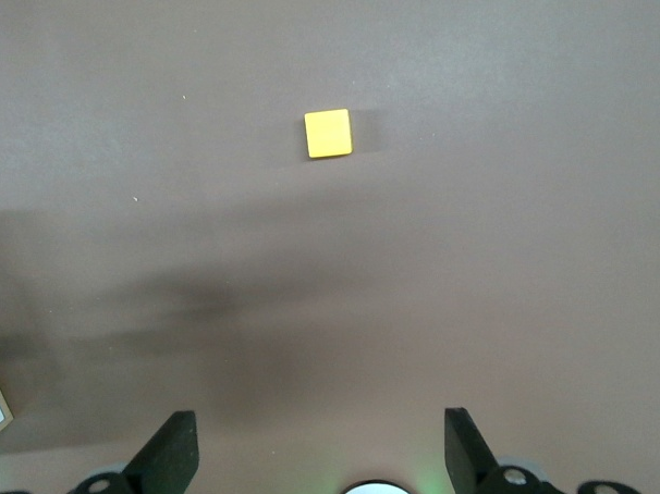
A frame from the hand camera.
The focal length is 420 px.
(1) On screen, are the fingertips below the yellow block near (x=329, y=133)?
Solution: yes
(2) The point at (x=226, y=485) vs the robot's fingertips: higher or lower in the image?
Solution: lower
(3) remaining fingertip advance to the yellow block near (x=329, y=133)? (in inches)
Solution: 13.8in
